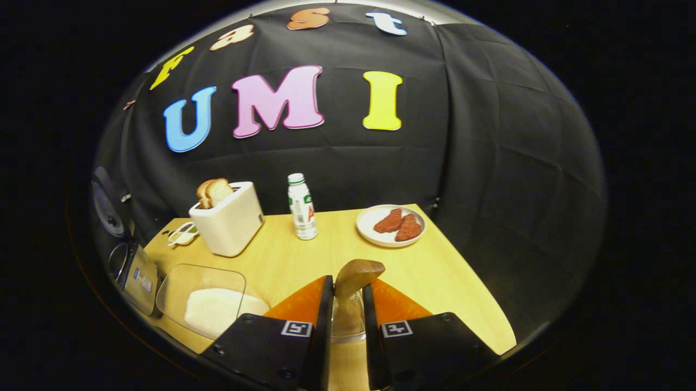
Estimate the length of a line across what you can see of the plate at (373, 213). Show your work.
True span ≈ 19.8 cm
Edge pixels: (356, 225), (426, 225)
Apparent span = 426 - 356 = 70 px
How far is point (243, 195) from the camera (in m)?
0.439
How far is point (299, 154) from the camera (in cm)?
61.9
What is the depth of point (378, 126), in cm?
62.6
